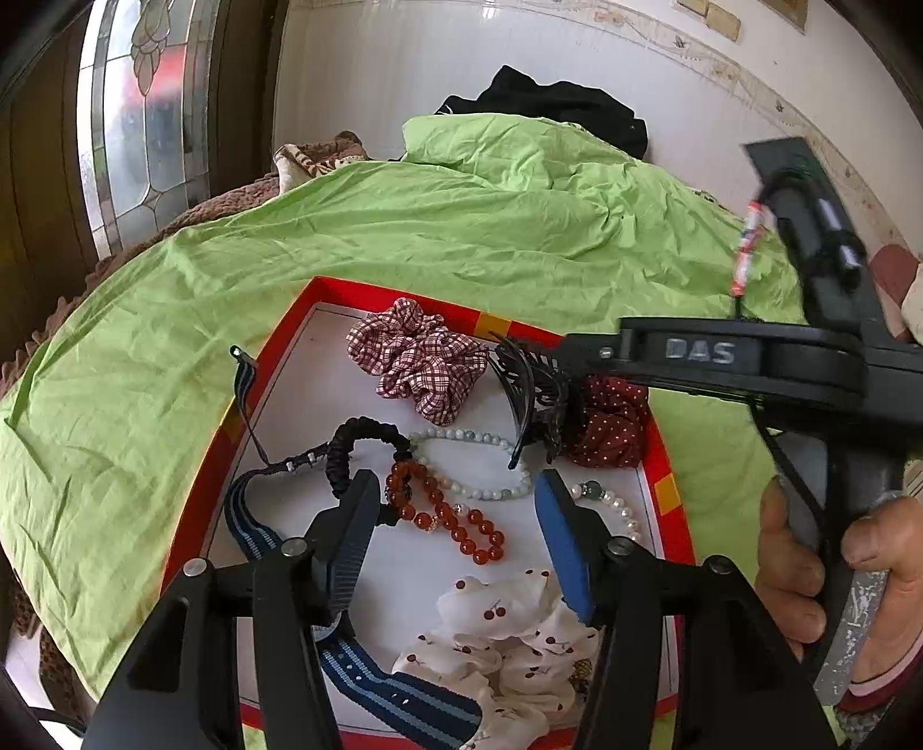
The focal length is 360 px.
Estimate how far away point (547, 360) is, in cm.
22.1
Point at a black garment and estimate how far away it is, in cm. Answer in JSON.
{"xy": [514, 92], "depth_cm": 50.5}
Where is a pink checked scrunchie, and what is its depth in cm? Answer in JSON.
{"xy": [431, 363], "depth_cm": 19.6}
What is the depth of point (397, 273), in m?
0.308
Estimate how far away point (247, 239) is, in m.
0.305
